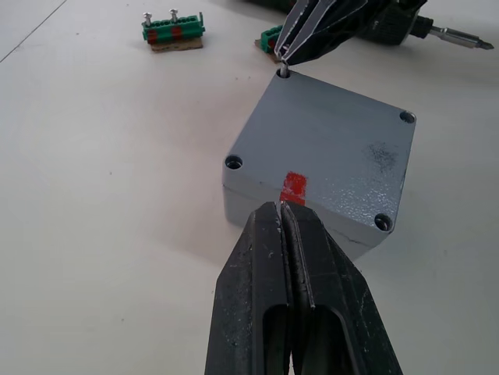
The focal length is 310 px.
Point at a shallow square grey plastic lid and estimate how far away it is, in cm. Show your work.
Position in the image: (310, 128)
Edges: (243, 128), (406, 167)
Span in pixels = sqrt((406 - 243)**2 + (167 - 128)**2) = 168 px
True span ~ 7.4 cm
Distance from the camera = focal length * true span / span in pixels = 310 * 7.4 / 168 = 13.7 cm
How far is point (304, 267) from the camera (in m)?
0.064
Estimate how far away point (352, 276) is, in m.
0.066
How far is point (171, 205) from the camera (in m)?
0.178
